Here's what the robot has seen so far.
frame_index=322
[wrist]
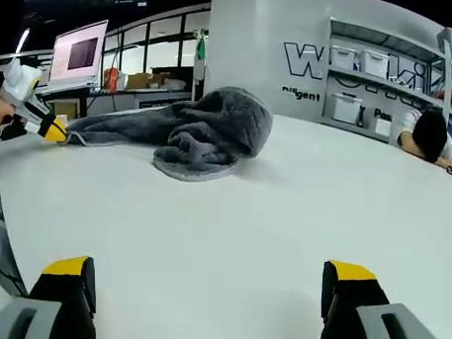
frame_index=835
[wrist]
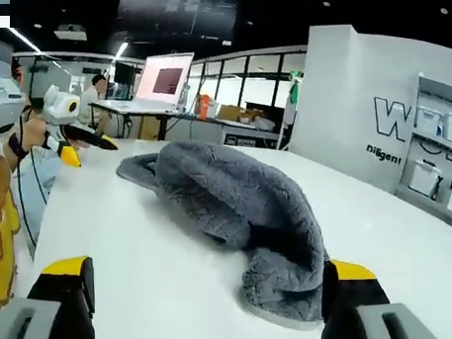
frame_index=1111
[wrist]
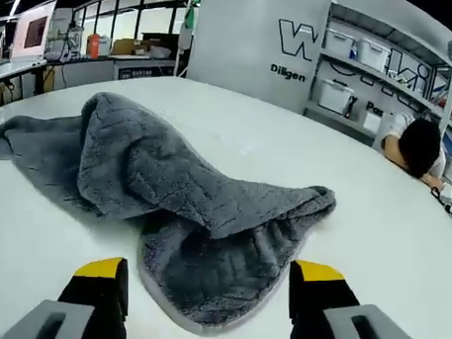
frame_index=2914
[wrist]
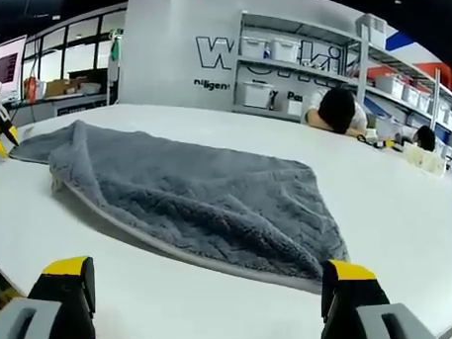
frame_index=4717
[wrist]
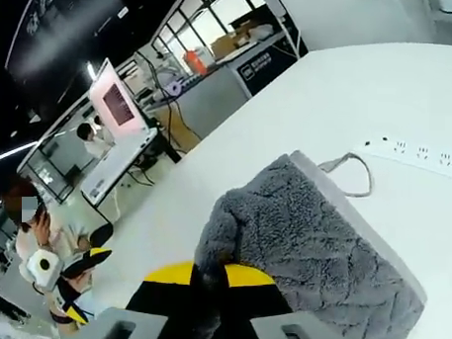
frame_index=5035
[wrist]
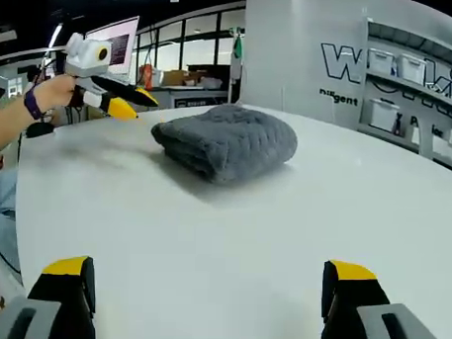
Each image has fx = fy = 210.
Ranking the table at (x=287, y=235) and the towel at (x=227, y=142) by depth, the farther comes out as the towel.
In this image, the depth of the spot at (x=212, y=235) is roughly 0.20 m.
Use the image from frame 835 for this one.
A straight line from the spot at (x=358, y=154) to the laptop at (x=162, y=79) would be 2.34 m long.
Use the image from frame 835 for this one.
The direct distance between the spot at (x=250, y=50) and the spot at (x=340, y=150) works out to 3.12 m.
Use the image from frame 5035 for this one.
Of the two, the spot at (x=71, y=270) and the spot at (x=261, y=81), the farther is the spot at (x=261, y=81).
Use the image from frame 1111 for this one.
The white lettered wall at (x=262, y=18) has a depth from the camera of 2.02 m.
